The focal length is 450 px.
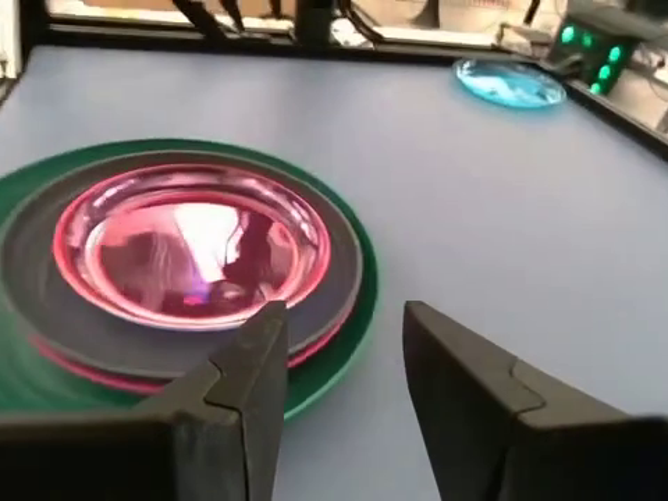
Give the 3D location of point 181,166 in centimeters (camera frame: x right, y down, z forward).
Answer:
(-10.4, -5.7, 30.1)

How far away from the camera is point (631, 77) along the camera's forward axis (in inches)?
156.31

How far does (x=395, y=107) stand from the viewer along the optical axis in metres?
0.564

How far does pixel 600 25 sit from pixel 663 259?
12.672 feet

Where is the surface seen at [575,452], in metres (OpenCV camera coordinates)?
(0.027, 0.023, 0.052)

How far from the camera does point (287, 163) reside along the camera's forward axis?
344mm

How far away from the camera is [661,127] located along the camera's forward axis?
346.2 centimetres

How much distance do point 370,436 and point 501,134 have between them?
0.437 m

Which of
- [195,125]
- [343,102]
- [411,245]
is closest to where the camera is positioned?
[411,245]

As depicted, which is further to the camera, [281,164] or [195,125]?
[195,125]

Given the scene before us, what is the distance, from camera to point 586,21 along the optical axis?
11.451ft

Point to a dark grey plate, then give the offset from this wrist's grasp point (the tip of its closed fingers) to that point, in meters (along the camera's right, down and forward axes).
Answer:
(337,285), offset (-0.002, 0.001, 0.146)

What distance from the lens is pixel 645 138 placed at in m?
0.585

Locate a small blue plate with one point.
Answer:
[512,84]

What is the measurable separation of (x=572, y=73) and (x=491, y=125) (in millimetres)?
279

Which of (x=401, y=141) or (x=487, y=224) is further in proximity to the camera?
(x=401, y=141)

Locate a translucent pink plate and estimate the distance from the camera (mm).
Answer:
(188, 244), 269 mm

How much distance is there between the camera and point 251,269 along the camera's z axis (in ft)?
0.866

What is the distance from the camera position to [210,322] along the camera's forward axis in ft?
0.724

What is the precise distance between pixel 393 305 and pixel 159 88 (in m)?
0.386
